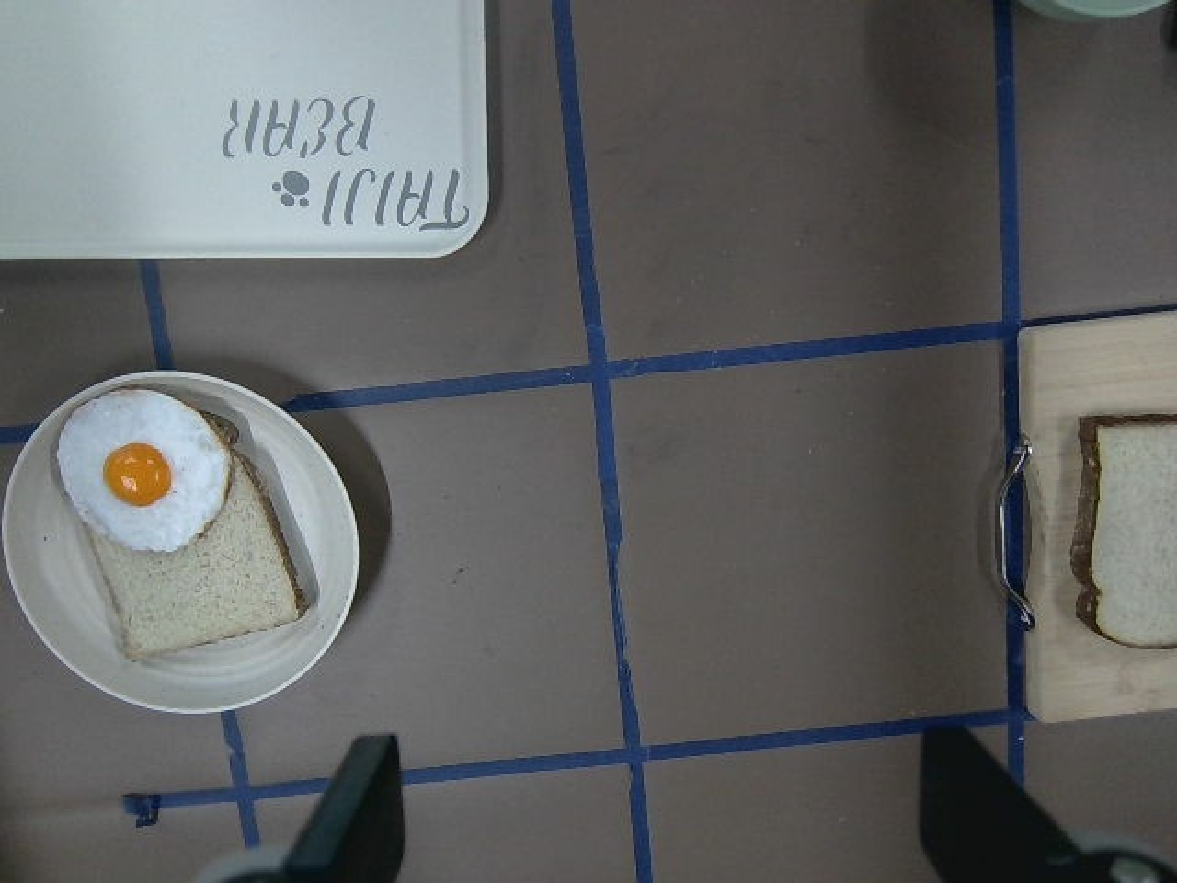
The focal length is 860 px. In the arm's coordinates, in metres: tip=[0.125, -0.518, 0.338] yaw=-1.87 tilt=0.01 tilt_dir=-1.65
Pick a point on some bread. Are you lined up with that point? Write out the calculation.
Bread: pixel (1126, 525)
Going straight down, the gripper lands at: (608, 477)
Error right in the picture ~ 0.290 m
Error up in the picture ~ -0.031 m
Picture right, in the arm's axes = (cos(yaw), sin(yaw)) = (cos(-1.87), sin(-1.87)) = (-0.295, -0.956)
Picture up, in the arm's axes = (-sin(yaw), cos(yaw)) = (0.956, -0.295)
Move = error right * picture right + error up * picture up = 0.290 * (-0.295, -0.956) + (-0.031) * (0.956, -0.295) = (-0.115, -0.268) m
Goal = tip + move = (0.125, -0.518) + (-0.115, -0.268) = (0.010, -0.786) m
Length of the move = sqrt((-0.115)**2 + (-0.268)**2) = 0.292 m
Lined up (within 0.02 m)? 0.292 >= 0.02, so no
